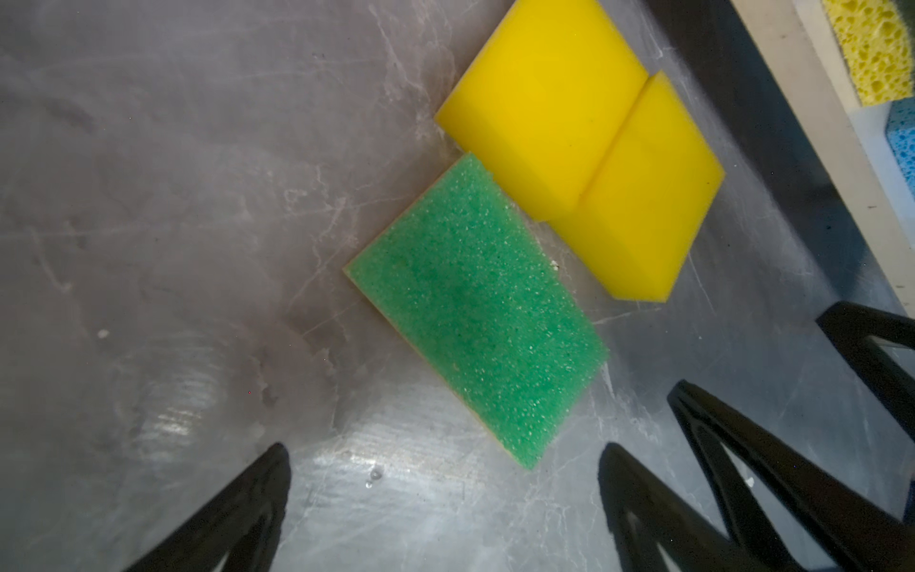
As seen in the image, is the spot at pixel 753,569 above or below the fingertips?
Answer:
Below.
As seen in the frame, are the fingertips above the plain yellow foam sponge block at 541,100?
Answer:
No.
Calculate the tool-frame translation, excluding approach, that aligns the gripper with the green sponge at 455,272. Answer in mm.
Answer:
5 mm to the right; 33 mm up.
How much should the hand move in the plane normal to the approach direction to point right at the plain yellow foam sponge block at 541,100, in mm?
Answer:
42 mm to the right; 91 mm up.
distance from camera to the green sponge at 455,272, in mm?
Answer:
~128 mm.
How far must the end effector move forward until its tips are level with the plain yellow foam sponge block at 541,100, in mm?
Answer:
~92 mm.
